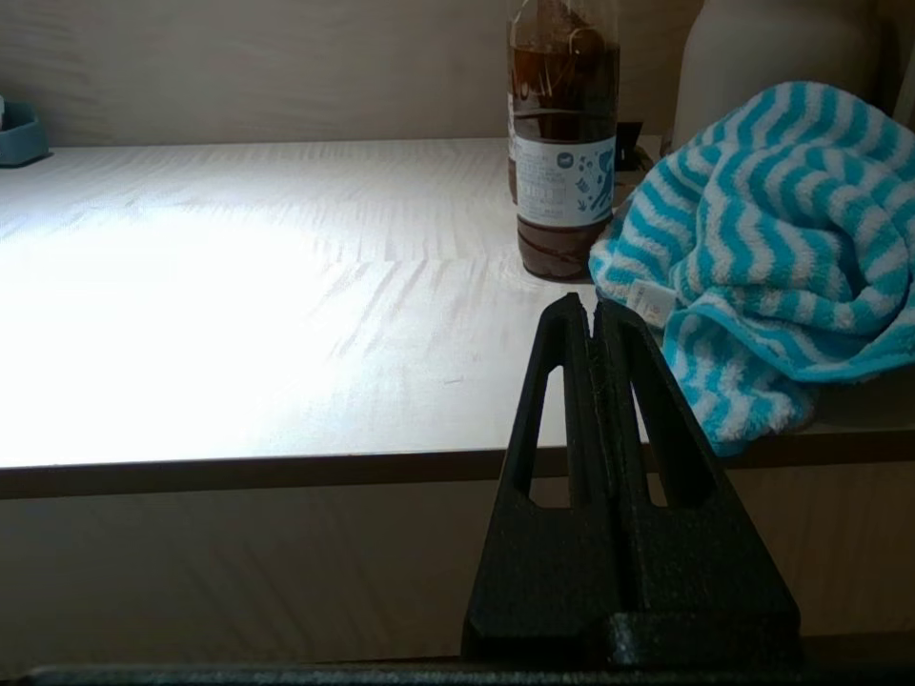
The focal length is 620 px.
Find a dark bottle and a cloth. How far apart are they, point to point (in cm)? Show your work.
Dark bottle: at (563, 30), depth ~ 34.7 cm
Cloth: at (783, 249), depth ~ 29.0 cm
Difference in the image plane ~ 16.9 cm
Depth difference = 34.7 - 29.0 = 5.7 cm
Total distance = sqrt(difference in the image plane**2 + depth difference**2) = sqrt(16.9**2 + 5.7**2) = 17.8 cm
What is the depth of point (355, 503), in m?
0.297
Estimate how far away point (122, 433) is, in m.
0.296
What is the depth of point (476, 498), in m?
0.300
